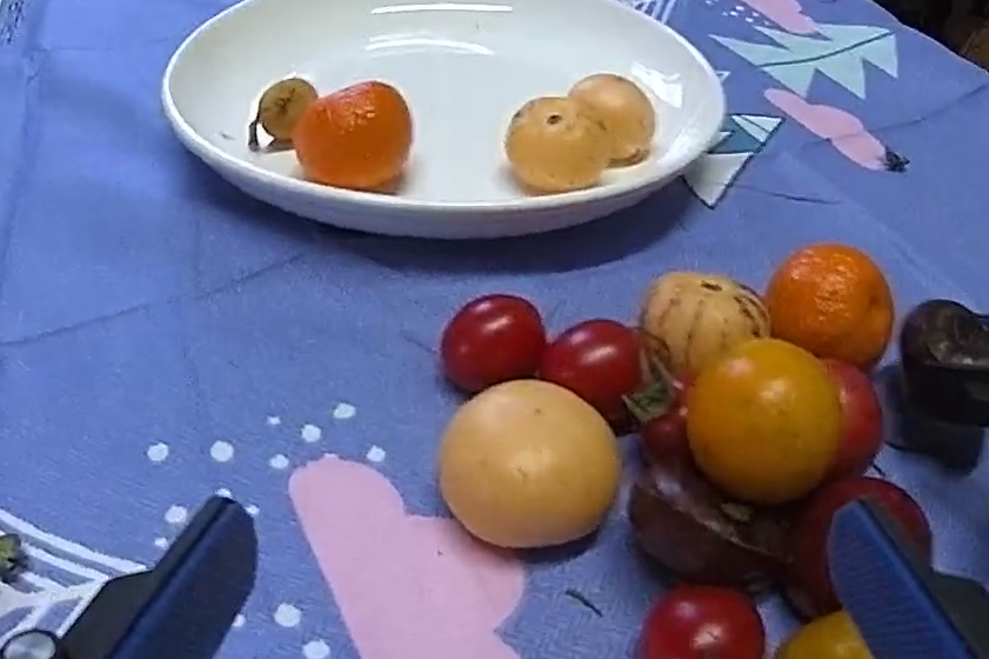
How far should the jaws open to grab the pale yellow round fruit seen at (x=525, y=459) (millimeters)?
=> That'd be about 45 millimeters.
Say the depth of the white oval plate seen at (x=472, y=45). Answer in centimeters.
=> Maybe 38.9 centimeters.
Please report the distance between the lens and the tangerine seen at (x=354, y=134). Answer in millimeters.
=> I'd say 250 millimeters.
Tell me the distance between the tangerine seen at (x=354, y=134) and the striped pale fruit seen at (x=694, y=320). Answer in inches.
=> roughly 5.4 inches
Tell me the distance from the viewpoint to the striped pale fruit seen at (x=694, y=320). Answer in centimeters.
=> Roughly 20.5 centimeters.
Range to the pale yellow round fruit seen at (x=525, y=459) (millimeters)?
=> Its depth is about 168 millimeters.
